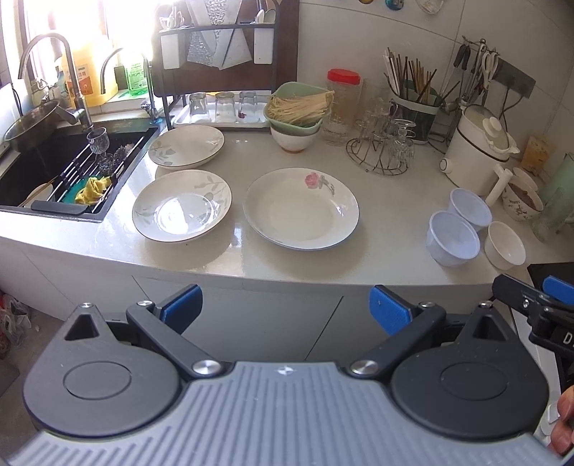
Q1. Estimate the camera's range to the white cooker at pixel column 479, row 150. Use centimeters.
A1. About 50.2 centimeters

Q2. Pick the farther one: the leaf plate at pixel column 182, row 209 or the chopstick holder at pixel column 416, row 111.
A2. The chopstick holder

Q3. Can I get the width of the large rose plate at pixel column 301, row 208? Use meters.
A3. About 0.199 meters

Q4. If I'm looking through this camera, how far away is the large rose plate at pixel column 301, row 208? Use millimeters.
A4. About 495 millimeters

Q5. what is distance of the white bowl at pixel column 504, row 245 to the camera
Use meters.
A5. About 0.459 meters

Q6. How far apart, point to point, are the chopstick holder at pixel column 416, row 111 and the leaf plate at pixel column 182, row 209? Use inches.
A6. About 25.8 inches

